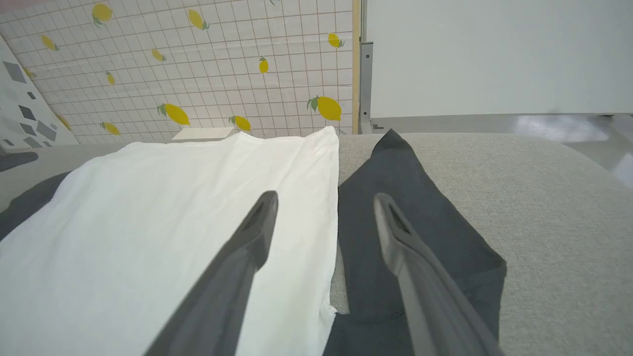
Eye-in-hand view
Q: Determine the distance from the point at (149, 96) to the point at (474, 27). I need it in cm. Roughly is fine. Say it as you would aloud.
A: One hundred nineteen centimetres.
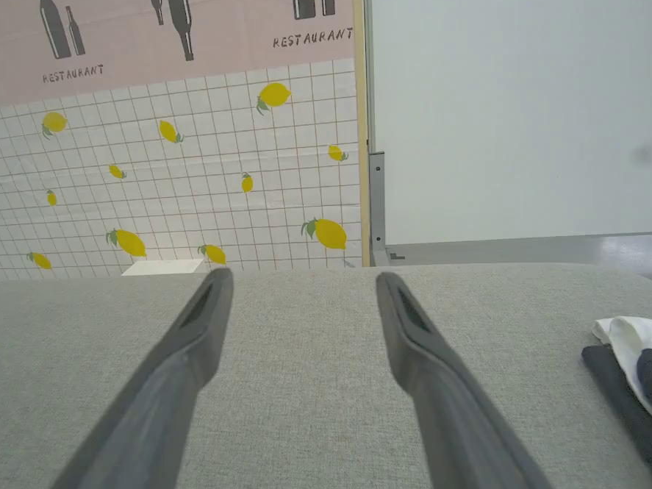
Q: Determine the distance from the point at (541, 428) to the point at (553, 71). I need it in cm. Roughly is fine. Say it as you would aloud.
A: Ninety-nine centimetres.
